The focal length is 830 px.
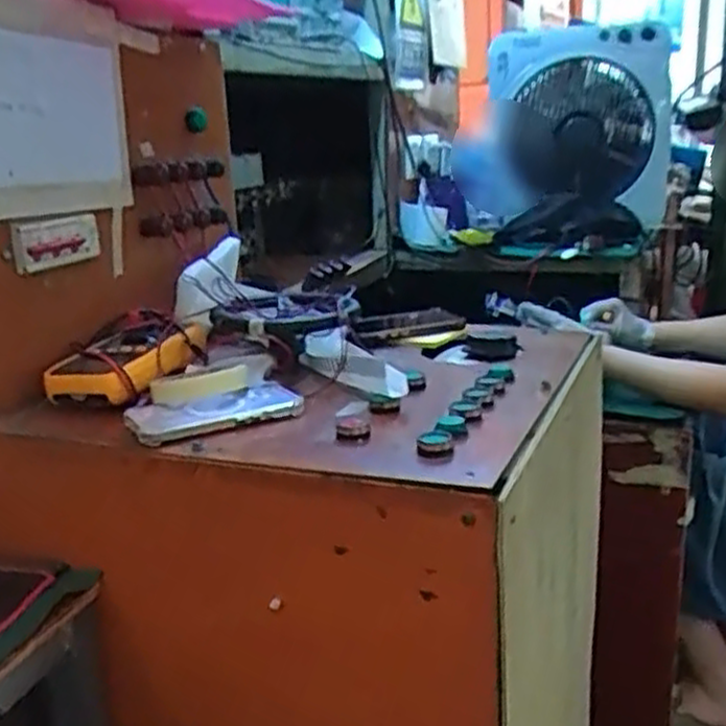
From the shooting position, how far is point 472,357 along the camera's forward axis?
930 millimetres

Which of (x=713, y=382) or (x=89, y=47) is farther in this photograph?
(x=713, y=382)

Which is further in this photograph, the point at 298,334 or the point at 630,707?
the point at 630,707

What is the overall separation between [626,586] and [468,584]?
73.2 centimetres

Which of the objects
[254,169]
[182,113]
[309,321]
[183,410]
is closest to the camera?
[183,410]

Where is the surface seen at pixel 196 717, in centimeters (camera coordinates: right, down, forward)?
(-15.1, 32.2, 74.6)

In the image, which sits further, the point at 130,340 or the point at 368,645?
the point at 130,340

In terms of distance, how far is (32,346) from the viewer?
800 mm

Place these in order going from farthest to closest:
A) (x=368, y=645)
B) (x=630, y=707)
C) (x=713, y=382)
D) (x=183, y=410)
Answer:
(x=630, y=707)
(x=713, y=382)
(x=183, y=410)
(x=368, y=645)

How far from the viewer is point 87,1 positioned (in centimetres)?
88.8

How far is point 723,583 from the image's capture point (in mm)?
1235

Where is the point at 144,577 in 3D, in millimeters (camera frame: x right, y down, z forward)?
(-196, 192, 739)

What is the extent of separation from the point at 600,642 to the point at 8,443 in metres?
0.985

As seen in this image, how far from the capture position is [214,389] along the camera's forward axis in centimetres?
79.6

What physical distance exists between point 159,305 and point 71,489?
0.975 ft

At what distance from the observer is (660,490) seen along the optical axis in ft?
3.671

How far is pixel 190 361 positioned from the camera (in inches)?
34.50

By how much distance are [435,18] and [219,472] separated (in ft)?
4.824

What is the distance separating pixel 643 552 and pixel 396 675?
653 mm

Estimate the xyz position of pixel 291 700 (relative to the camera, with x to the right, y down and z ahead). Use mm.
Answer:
(-61, 289, 704)

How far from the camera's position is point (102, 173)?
0.891 m

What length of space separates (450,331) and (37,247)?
18.38 inches

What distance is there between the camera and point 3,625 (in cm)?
67.8
